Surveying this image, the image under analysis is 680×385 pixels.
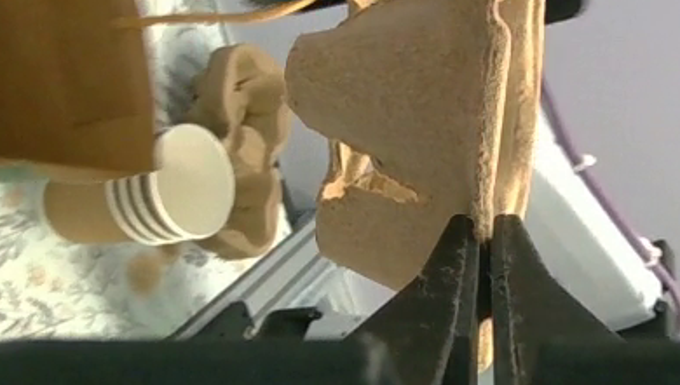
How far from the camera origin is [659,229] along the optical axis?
0.826 metres

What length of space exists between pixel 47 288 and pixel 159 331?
12.2 cm

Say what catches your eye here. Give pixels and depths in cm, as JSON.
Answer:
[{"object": "molded cardboard cup carrier", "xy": [438, 27], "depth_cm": 14.2}]

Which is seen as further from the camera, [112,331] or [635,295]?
[112,331]

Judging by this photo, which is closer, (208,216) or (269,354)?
(269,354)

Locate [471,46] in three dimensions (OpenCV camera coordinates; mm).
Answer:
(24, -26, 132)

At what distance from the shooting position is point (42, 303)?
648 millimetres

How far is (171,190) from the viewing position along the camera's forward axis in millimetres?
591

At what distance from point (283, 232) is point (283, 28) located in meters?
0.244

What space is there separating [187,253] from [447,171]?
66.7cm

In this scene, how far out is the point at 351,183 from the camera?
7.17 inches

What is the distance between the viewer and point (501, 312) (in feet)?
0.304

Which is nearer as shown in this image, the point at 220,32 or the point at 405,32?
the point at 405,32

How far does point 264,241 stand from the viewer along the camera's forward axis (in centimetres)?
78.5

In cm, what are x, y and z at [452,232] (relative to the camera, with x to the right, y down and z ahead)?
(1.9, 0.7, 12.7)

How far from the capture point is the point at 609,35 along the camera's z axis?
766 mm

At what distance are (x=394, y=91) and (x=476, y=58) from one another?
0.97 inches

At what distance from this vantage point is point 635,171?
31.90 inches
